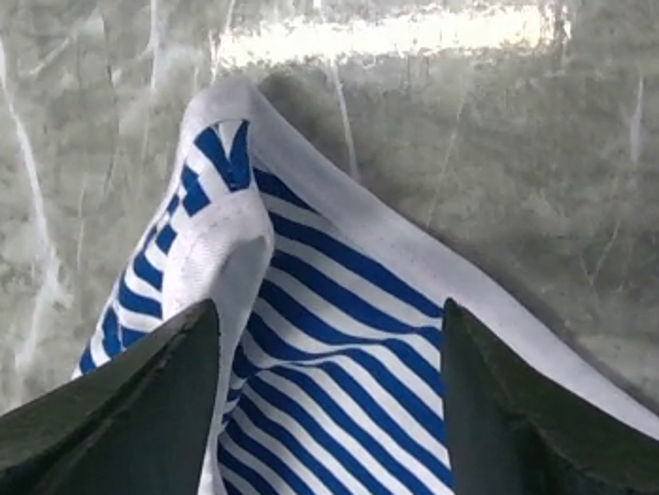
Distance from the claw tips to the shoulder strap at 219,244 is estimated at 3 centimeters.
